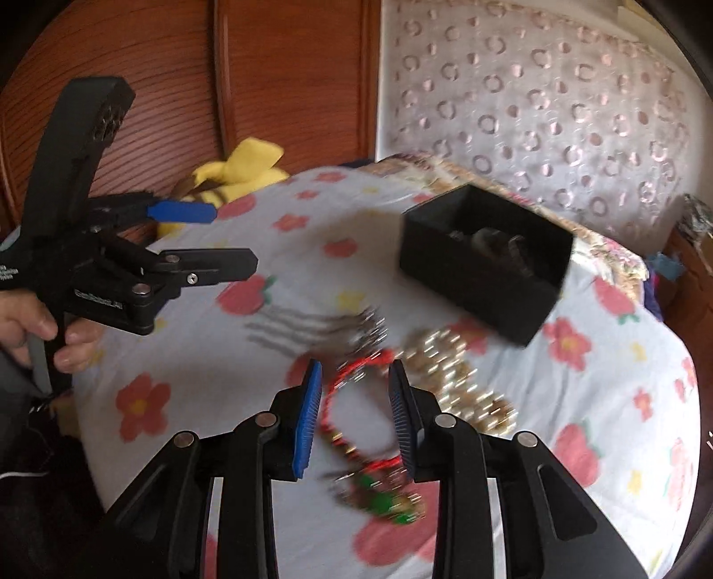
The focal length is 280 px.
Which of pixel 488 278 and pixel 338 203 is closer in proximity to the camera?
pixel 488 278

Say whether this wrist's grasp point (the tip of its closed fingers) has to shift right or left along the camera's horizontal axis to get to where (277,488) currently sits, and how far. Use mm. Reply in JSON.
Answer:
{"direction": "left", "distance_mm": 42}

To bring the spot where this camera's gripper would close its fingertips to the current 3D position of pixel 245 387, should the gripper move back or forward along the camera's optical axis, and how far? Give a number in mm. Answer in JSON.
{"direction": "forward", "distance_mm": 27}

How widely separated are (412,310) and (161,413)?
7.73 inches

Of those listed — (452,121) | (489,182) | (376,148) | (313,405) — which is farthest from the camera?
(376,148)

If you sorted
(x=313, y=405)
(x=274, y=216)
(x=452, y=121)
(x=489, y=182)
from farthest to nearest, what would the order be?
(x=452, y=121), (x=489, y=182), (x=274, y=216), (x=313, y=405)

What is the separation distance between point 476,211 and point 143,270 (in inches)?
11.52

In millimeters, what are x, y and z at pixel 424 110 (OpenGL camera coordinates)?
(532, 1459, -1689)

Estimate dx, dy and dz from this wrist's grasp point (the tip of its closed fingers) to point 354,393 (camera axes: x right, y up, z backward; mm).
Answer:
(-1, -19, -28)

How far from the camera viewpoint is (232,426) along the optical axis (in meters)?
0.138

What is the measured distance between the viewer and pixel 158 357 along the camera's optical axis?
167 millimetres

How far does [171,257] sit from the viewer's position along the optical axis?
0.102 m

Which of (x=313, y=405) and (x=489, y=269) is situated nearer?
(x=313, y=405)

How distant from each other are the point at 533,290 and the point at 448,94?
208.4cm

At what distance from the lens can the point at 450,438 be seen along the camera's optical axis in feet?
0.227

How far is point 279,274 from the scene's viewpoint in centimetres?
23.5

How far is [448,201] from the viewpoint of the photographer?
0.772 ft

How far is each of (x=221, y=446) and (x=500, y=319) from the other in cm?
18.7

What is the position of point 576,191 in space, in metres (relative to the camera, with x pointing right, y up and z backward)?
(1.533, 0.757, -1.324)

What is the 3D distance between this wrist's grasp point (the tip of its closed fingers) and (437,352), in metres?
0.068

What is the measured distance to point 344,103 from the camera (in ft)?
3.184

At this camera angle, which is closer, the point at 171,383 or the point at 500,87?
the point at 171,383

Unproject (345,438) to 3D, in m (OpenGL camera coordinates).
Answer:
(-0.005, -0.075, -0.137)

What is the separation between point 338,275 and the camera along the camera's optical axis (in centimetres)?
23.3

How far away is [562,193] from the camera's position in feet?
4.623

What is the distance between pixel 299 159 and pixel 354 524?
1102mm

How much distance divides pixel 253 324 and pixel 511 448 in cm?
18.0
